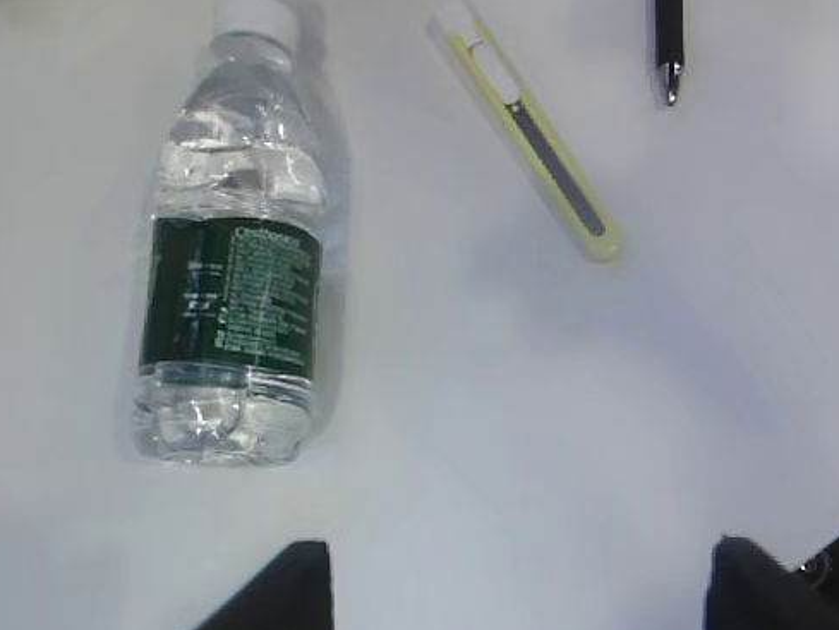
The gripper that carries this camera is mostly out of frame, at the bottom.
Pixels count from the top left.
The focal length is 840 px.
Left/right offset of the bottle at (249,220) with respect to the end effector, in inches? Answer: 3.6 inches to the left.
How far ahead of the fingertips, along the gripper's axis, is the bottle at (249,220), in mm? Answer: Approximately 192 millimetres.
